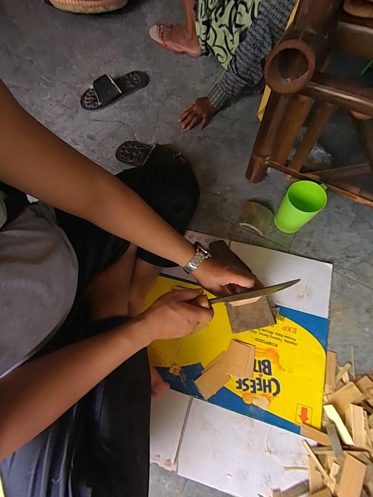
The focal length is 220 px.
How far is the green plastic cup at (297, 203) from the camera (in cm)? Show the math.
Opposite edges: (313, 181), (287, 233)
Real size ~ 15.2 cm
Apparent size = sqrt((313 - 287)**2 + (233 - 181)**2) = 58 px
Distance = focal length * real size / apparent size = 220 * 15.2 / 58 = 57.7 cm
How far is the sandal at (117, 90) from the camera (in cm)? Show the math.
Opposite edges: (81, 107), (145, 72)
Real size ~ 27.8 cm
Apparent size = sqrt((145 - 81)**2 + (107 - 72)**2) = 73 px
Distance = focal length * real size / apparent size = 220 * 27.8 / 73 = 83.8 cm
